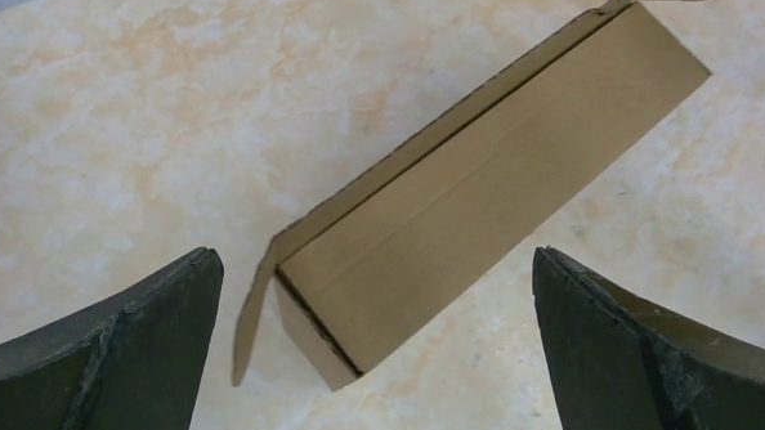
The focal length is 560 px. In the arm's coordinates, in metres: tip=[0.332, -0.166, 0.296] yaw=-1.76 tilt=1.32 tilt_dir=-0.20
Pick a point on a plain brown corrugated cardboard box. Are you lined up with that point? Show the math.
Plain brown corrugated cardboard box: at (383, 255)
Where the gripper would land if lowered vertically: (362, 336)
Gap right in the picture ≈ 0.008 m
Gap up in the picture ≈ 0.036 m
Picture right, in the arm's axes = (cos(yaw), sin(yaw)) = (cos(-1.76), sin(-1.76)) = (-0.188, -0.982)
Picture up, in the arm's axes = (-sin(yaw), cos(yaw)) = (0.982, -0.188)
Move = gap right × picture right + gap up × picture up = 0.008 × (-0.188, -0.982) + 0.036 × (0.982, -0.188) = (0.034, -0.015) m
Target = tip + move = (0.332, -0.166) + (0.034, -0.015) = (0.366, -0.181) m
Distance to move = √(0.034² + (-0.015)²) = 0.037 m
Lined up (within 0.02 m)? 0.037 ≥ 0.02, so no
